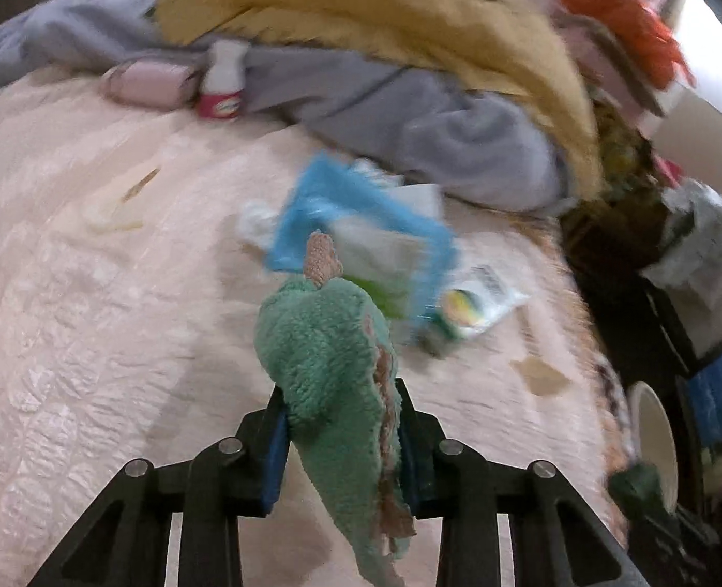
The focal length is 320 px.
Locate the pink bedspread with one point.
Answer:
(59, 310)

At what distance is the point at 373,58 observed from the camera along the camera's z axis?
0.283 meters

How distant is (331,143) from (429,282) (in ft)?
0.785

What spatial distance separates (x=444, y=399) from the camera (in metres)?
0.205

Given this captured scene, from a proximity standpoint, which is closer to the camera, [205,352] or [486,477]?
[486,477]

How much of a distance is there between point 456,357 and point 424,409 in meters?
0.057

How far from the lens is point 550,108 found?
0.992 feet

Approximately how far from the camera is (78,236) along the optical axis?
167 mm

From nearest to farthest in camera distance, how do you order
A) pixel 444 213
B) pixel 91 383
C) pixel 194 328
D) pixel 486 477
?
pixel 486 477 → pixel 91 383 → pixel 194 328 → pixel 444 213

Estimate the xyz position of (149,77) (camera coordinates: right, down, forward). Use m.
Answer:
(-0.259, -0.282, 0.267)

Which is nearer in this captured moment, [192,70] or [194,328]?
[194,328]

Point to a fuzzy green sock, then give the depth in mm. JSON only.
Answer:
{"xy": [328, 356], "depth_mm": 94}

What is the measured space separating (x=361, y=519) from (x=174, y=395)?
0.390ft

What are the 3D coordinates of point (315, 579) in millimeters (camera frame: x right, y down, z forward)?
(-19, 134, 103)

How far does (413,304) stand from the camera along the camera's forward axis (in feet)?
0.609

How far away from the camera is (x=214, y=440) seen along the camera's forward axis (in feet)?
0.444

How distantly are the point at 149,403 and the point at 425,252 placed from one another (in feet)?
0.568

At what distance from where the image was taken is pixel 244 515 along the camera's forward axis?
5.9 centimetres

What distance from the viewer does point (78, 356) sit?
4.95 inches
